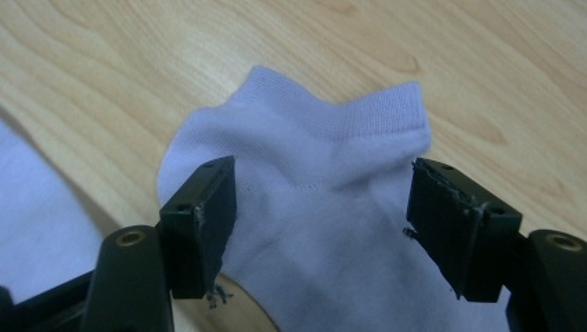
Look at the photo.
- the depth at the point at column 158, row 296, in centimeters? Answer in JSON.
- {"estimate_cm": 4.9}
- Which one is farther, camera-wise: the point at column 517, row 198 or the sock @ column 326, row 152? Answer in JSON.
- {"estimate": "point at column 517, row 198"}
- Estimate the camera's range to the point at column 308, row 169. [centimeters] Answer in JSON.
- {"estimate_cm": 9.9}
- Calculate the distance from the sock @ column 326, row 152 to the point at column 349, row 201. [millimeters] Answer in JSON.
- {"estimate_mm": 18}
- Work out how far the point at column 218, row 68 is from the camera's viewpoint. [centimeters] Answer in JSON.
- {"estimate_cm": 12.4}
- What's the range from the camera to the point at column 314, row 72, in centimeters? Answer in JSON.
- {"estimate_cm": 13.1}
